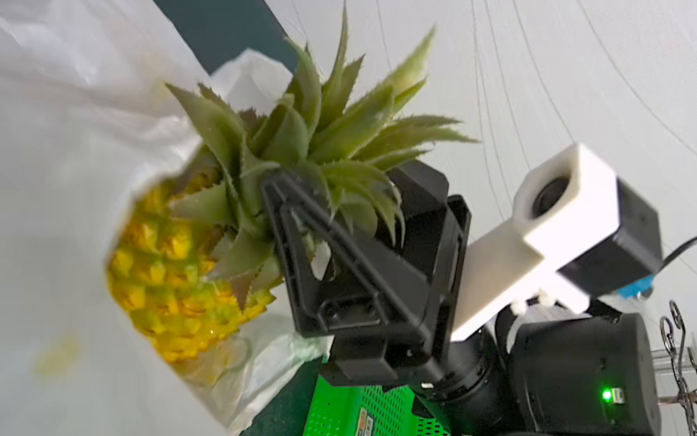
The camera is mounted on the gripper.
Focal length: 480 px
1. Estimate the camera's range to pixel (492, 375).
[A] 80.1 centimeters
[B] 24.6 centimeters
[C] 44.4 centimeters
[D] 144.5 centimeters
B
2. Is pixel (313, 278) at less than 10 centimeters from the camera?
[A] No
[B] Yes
A
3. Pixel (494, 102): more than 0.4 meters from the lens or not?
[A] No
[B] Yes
B
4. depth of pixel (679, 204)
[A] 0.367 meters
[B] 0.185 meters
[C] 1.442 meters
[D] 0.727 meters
D
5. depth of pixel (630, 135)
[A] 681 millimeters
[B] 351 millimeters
A
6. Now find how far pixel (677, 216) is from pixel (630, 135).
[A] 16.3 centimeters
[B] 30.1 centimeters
A
